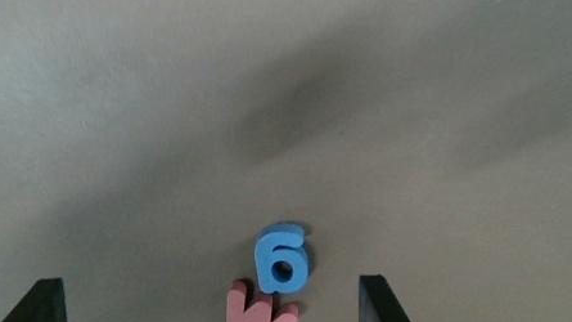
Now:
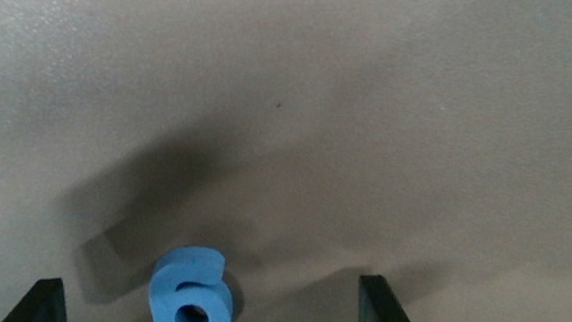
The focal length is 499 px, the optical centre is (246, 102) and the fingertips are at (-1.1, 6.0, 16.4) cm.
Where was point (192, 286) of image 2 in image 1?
[283, 248]
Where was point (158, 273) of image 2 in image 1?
[261, 239]
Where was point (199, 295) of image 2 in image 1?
[288, 255]
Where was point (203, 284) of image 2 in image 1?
[291, 247]
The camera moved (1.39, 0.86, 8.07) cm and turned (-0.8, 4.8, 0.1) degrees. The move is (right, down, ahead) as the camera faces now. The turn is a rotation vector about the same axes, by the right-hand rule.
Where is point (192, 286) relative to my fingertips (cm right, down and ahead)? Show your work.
Same point in image 1: (283, 248)
Lens distortion: small
Corrected for the turn = (283, 248) rotated by (0.8, -4.8, -0.1) degrees = (241, 240)
Shift in x = 241 - 192 = 49 px
Pixels from centre = 241 - 246 = -5 px
Depth = (focal length * move right - pixels from centre * move ahead) / shift = (499 * 1.39 - (-5) * 8.07) / 49 = (693.61 - (-40.35)) / 49 = 733.96 / 49 = 15.0 cm
Right of the camera = (x - centre x) * depth / focal length = (192 - 246) * 15.0 / 499 = -1.6 cm
Down from the camera = (y - centre y) * depth / focal length = (286 - 102) * 15.0 / 499 = 5.5 cm
Offset = (right, down, depth) - fingertips = (-1.6, 5.5, 15.0) - (-1.1, 6.0, 16.4) = (-0.5, -0.5, -1.4) cm
Between the fingers? yes
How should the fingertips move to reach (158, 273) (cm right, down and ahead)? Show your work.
Same point in image 1: (261, 239)
Lens distortion: small
Corrected for the turn = (261, 239) rotated by (0.8, -4.8, -0.1) degrees = (219, 232)
Shift in x = 219 - 158 = 61 px
Pixels from centre = 219 - 246 = -27 px
Depth = (focal length * move right - pixels from centre * move ahead) / shift = (499 * 1.39 - (-27) * 8.07) / 61 = (693.61 - (-217.89)) / 61 = 911.5 / 61 = 14.9 cm
Right of the camera = (x - centre x) * depth / focal length = (158 - 246) * 14.9 / 499 = -2.6 cm
Down from the camera = (y - centre y) * depth / focal length = (273 - 102) * 14.9 / 499 = 5.1 cm
Offset = (right, down, depth) - fingertips = (-2.6, 5.1, 14.9) - (-1.1, 6.0, 16.4) = (-1.5, -0.9, -1.5) cm
Between the fingers? yes
